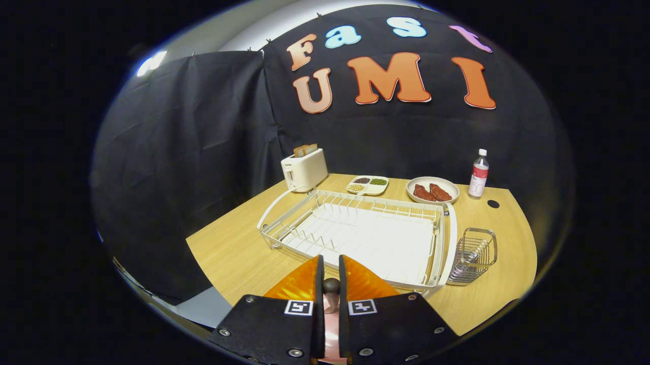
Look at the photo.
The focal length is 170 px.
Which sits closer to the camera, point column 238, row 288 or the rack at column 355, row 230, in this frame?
Point column 238, row 288, by the look of it.
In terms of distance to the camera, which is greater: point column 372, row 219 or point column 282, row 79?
Point column 282, row 79 lies farther out.
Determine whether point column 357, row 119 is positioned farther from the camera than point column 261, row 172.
nope
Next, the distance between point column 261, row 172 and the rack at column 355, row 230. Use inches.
Roughly 34.1 inches in a straight line.
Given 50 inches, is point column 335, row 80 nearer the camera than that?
yep
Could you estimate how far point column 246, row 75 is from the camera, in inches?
Roughly 28.8 inches.
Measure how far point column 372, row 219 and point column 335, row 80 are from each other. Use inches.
29.6 inches or so.
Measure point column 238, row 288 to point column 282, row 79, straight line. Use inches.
That's roughly 47.0 inches.
